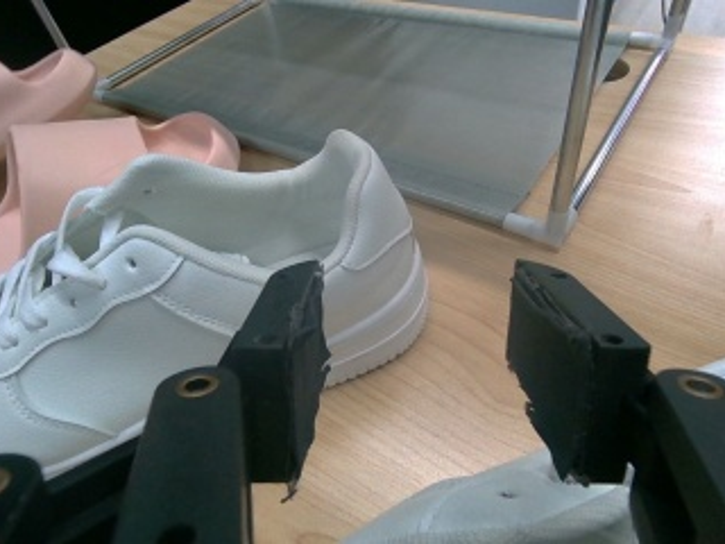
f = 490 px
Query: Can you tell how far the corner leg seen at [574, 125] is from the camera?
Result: Roughly 8.8 inches from the viewpoint.
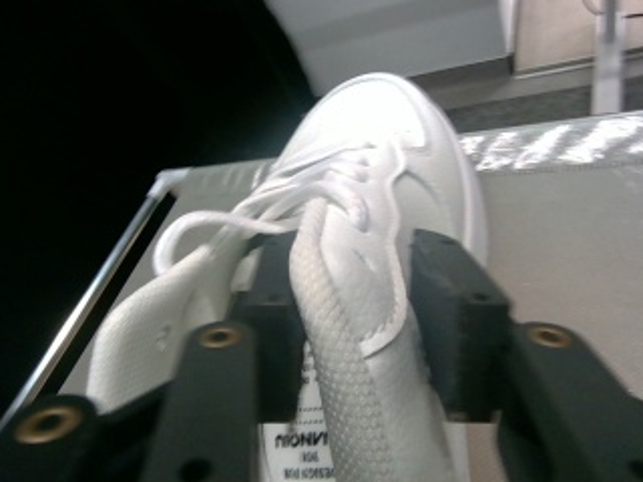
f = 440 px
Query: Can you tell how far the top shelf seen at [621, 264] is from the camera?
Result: Roughly 6.3 inches from the viewpoint.
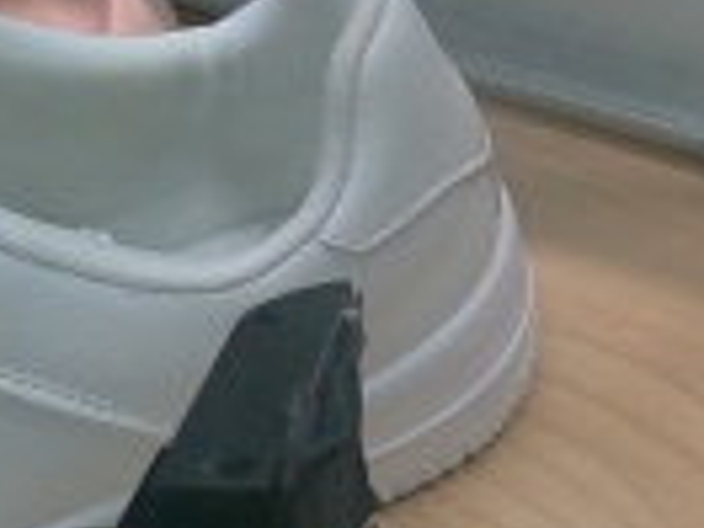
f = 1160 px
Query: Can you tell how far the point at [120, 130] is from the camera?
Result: Roughly 9.6 inches from the viewpoint.
